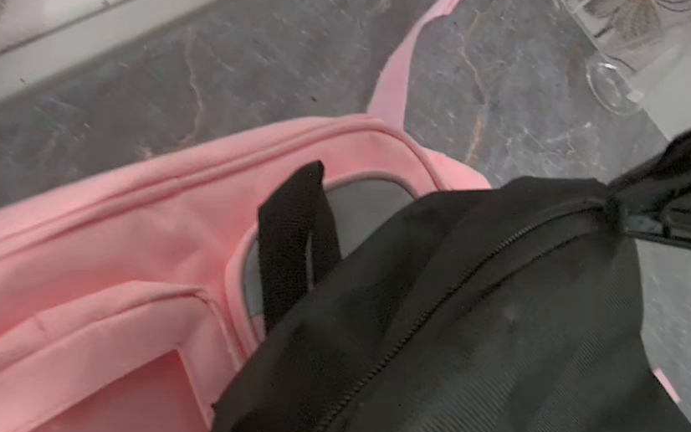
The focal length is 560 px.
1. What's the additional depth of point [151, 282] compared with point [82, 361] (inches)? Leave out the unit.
1.1
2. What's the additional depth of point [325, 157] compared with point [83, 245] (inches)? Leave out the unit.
3.2
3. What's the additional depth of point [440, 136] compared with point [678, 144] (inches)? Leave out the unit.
8.9
